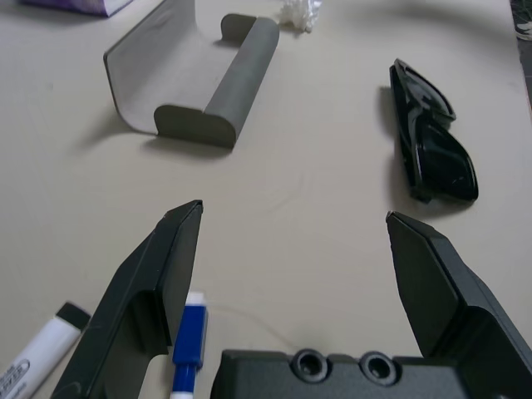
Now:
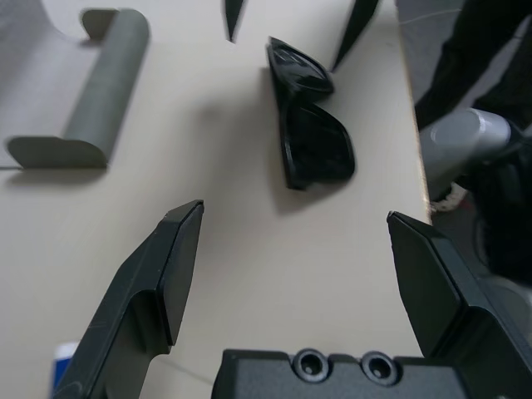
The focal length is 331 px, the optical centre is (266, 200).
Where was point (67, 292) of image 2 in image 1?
hidden
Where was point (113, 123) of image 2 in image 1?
[245, 109]
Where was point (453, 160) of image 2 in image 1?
out of view
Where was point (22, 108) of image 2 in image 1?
[163, 86]
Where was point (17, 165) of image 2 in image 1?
[155, 131]
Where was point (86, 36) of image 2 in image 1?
[220, 37]
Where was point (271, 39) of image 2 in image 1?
[398, 61]
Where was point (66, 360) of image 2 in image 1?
[193, 307]
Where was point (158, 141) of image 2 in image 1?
[280, 134]
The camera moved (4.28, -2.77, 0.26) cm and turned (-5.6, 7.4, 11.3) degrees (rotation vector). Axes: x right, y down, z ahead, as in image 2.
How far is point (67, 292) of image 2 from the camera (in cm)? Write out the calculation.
In image 1: hidden, so can't triangulate
Depth ≈ 16.7 cm
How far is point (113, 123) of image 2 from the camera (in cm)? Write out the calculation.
In image 1: (245, 109)
Lens distortion: small
Corrected for the turn = (245, 109) rotated by (5.6, -7.4, -11.3) degrees = (179, 82)
Disparity in x = 179 - 113 = 66 px
Pixels from centre = 179 - 266 = -87 px
Depth = (focal length × move right - pixels from centre × move ahead) / disparity = (331 × 4.28 - (-87) × 0.26) / 66 = (1416.68 - (-22.62)) / 66 = 1439.3 / 66 = 21.8 cm
